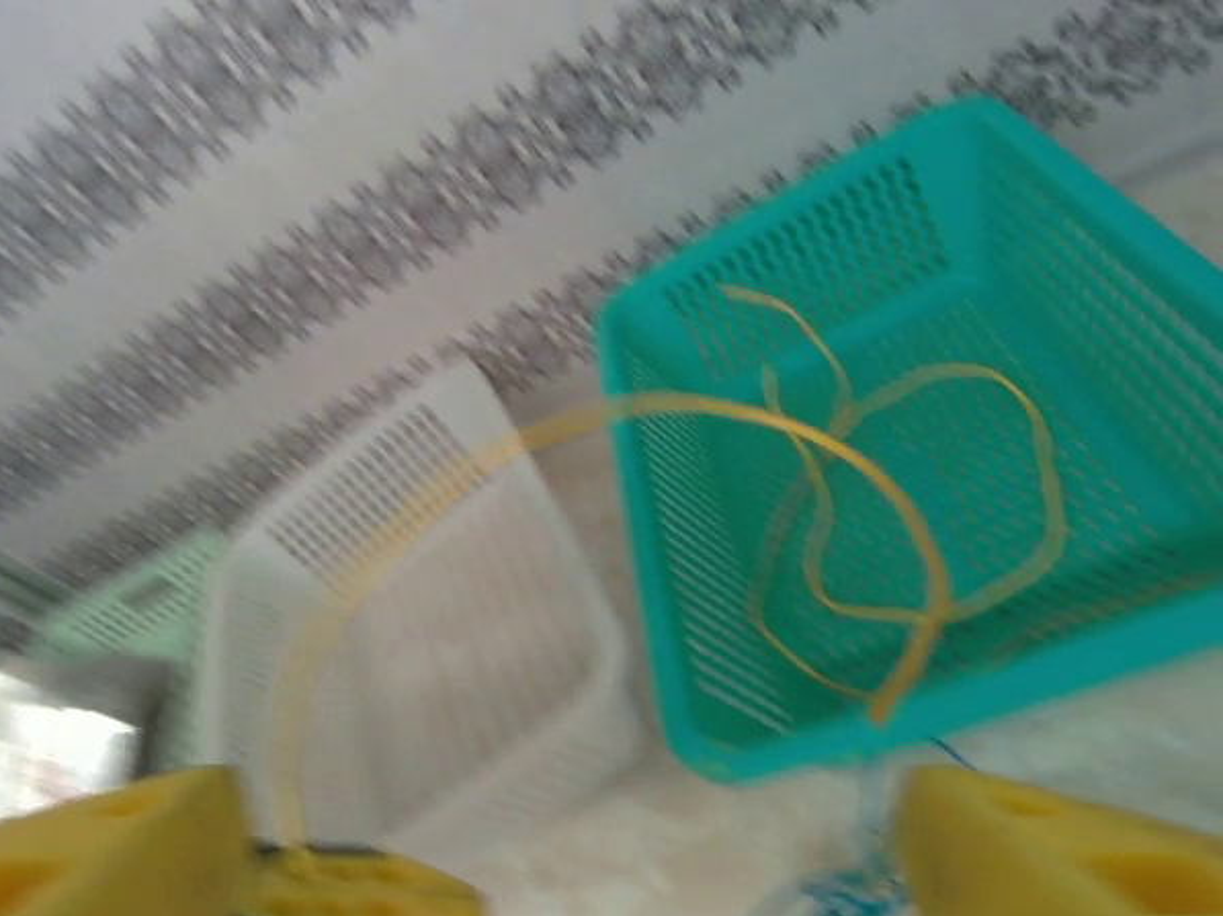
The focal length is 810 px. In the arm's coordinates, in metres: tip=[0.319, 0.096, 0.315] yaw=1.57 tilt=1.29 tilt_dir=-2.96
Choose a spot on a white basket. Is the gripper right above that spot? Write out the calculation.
White basket: at (474, 708)
Where the gripper would land: below the image
Gap right in the image: about -0.254 m
Gap up in the image: about 0.234 m
Image right, in the arm's axes = (cos(yaw), sin(yaw)) = (cos(1.57), sin(1.57)) = (0.001, 1.000)
Image up, in the arm's axes = (-sin(yaw), cos(yaw)) = (-1.000, 0.001)
Move = gap right * image right + gap up * image up = -0.254 * (0.001, 1.000) + 0.234 * (-1.000, 0.001) = (-0.234, -0.254) m
Goal = tip + move = (0.319, 0.096) + (-0.234, -0.254) = (0.085, -0.158) m
Length of the move = sqrt((-0.234)^2 + (-0.254)^2) = 0.345 m
Lined up (within 0.02 m)? 0.345 >= 0.02, so no
